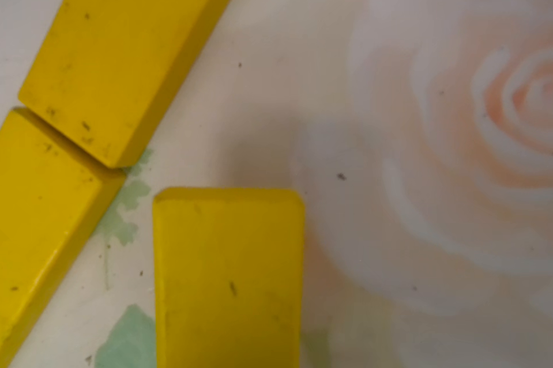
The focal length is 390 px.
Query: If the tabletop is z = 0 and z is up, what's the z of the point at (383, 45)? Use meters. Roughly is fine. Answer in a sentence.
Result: It's 0.00m up.
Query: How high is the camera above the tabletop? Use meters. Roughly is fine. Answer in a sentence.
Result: The camera is at 0.11m.
